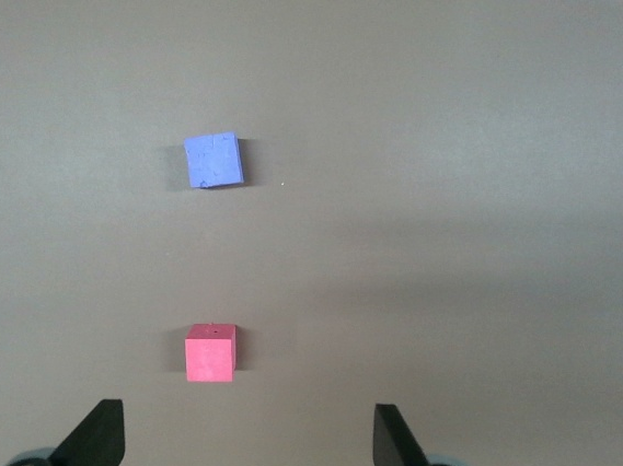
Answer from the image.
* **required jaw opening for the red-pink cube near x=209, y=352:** 67 millimetres.
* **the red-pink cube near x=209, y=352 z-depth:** 551 millimetres.
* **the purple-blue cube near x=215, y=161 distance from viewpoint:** 503 millimetres.
